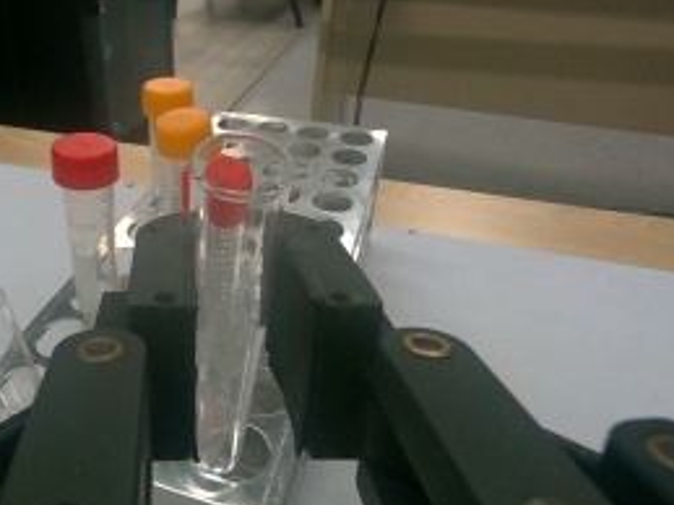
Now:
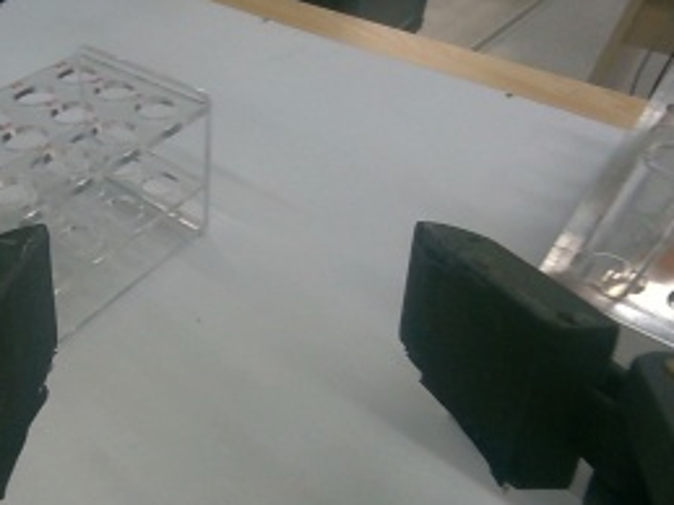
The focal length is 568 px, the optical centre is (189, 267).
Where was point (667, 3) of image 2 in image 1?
[342, 58]
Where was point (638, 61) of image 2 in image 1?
[338, 103]
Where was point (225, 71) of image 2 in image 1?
out of view
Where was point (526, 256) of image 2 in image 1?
hidden
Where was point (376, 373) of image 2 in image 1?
out of view
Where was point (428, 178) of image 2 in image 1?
[40, 284]
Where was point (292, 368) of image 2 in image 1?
out of view
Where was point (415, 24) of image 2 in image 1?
hidden
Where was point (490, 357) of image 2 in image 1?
on the gripper
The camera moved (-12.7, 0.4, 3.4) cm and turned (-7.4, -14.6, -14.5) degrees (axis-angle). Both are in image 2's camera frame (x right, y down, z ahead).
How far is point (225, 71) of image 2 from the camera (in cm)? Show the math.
In image 1: out of view, so can't triangulate
Depth by eye ~ 40.3 cm
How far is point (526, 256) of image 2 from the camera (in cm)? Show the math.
In image 1: hidden, so can't triangulate
Depth by eye ~ 26.4 cm
